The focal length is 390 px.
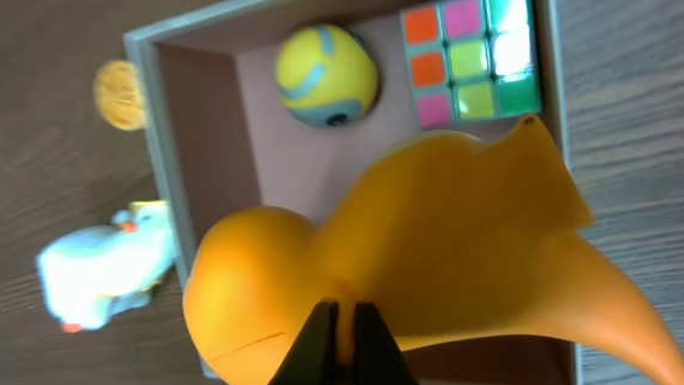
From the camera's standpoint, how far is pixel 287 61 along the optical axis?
0.215 meters

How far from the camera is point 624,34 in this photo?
0.204m

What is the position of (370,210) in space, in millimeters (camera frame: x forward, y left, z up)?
(112, -8, -5)

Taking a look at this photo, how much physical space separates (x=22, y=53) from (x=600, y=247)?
0.495 metres

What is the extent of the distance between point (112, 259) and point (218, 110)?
136 mm

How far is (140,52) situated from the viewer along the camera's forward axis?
202mm

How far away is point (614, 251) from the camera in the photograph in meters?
0.228

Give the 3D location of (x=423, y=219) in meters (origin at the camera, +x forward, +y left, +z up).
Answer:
(0.108, -0.022, -0.007)

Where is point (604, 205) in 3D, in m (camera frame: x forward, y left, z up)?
(0.225, -0.151, -0.007)

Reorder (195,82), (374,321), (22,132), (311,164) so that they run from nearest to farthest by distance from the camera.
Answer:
(374,321) → (195,82) → (311,164) → (22,132)

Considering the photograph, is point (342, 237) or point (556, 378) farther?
point (556, 378)

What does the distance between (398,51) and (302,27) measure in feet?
0.201

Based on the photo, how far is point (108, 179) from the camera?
35.2 centimetres

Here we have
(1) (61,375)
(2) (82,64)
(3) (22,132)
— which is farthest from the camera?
(1) (61,375)

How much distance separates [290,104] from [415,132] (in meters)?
0.084

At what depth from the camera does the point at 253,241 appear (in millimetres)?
130

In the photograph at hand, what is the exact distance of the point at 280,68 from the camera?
218 millimetres

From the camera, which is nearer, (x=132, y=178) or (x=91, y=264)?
(x=91, y=264)

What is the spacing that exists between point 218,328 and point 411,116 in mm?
177

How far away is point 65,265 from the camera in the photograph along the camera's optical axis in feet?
0.966

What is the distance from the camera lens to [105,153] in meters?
0.347

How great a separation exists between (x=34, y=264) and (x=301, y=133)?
348mm
